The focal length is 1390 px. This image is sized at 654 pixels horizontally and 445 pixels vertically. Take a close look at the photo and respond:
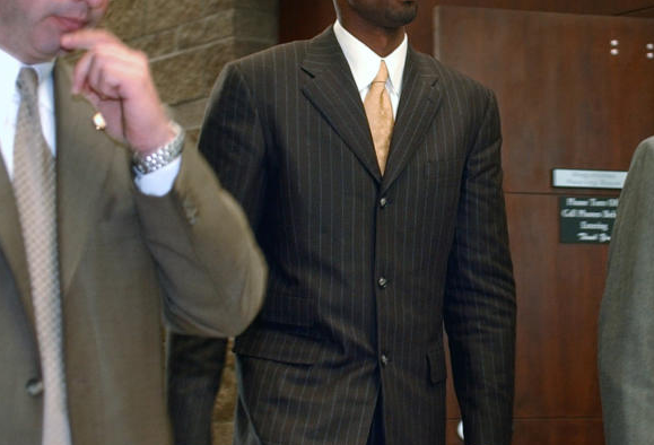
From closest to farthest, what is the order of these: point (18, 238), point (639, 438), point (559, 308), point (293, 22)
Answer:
1. point (18, 238)
2. point (639, 438)
3. point (559, 308)
4. point (293, 22)

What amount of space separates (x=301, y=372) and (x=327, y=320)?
0.12 metres

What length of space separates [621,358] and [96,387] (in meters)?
1.36

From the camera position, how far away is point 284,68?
10.4 feet

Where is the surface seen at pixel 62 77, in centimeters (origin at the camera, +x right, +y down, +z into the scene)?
(-38, -21, 203)

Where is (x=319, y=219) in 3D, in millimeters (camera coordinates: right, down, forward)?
(-17, -6, 3001)

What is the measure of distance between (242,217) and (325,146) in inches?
41.7

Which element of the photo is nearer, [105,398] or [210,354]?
[105,398]

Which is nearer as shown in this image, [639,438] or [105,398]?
[105,398]

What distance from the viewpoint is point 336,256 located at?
298cm

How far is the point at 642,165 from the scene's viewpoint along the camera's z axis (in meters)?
3.01

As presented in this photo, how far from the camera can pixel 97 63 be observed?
70.8 inches

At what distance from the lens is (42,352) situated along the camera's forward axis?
6.08 ft

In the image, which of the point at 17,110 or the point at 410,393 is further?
the point at 410,393

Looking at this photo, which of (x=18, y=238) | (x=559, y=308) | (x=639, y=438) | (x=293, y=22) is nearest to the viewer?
(x=18, y=238)

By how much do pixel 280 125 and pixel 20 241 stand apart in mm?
1302

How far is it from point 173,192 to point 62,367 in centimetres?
28

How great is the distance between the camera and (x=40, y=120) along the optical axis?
6.40 ft

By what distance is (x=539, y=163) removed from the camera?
423 cm

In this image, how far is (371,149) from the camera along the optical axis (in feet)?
10.1

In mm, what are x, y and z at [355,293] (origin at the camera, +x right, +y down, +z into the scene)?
(60, 151, 2964)

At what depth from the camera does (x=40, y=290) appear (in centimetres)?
188

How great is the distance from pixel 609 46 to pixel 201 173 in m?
2.64
